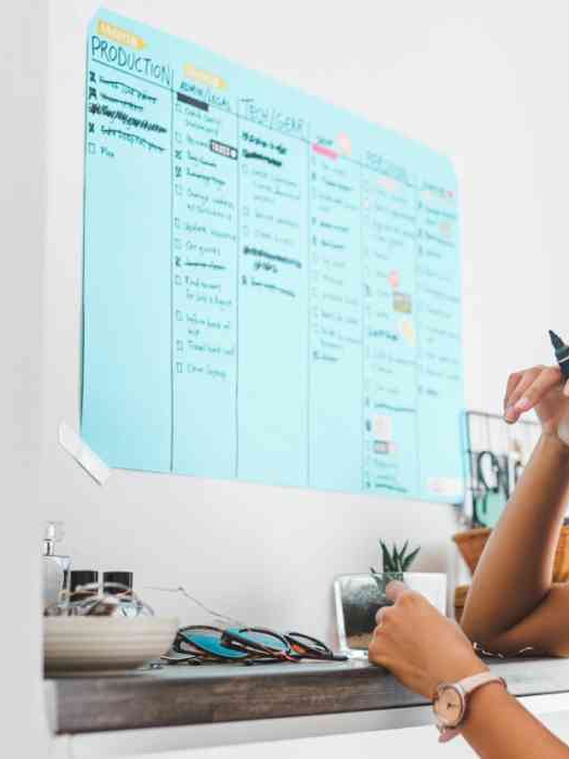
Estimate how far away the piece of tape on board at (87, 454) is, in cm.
138.7
